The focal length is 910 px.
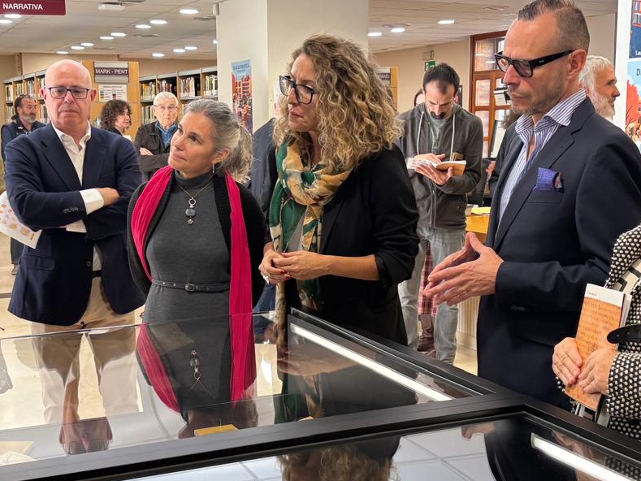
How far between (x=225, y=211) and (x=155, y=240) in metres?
0.25

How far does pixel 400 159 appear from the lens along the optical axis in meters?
2.66

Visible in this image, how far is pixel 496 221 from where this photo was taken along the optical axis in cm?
249

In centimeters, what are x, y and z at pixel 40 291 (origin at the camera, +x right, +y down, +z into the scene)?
(-112, 20, 362)

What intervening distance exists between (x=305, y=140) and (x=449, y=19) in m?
10.1

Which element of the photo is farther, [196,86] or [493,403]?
[196,86]

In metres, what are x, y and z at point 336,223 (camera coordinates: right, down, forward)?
(0.05, -0.05, 2.60)

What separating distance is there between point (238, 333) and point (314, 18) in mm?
7934

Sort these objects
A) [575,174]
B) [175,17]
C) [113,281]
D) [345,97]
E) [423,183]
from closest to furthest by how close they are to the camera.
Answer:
[575,174] → [345,97] → [113,281] → [423,183] → [175,17]

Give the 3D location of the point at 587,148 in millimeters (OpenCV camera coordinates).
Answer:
(623, -214, 2146)

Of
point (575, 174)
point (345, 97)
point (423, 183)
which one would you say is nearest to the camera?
point (575, 174)

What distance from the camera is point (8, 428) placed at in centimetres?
144

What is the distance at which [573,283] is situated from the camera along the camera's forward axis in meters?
2.08

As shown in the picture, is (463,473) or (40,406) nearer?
(463,473)

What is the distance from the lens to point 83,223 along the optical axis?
3654mm

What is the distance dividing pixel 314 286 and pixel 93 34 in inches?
487

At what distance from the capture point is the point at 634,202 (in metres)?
2.15

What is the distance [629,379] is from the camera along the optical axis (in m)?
1.53

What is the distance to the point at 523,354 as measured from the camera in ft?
7.34

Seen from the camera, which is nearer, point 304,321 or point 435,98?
point 304,321

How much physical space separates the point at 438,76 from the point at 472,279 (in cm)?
415

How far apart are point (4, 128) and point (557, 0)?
22.8 ft

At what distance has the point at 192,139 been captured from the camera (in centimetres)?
303
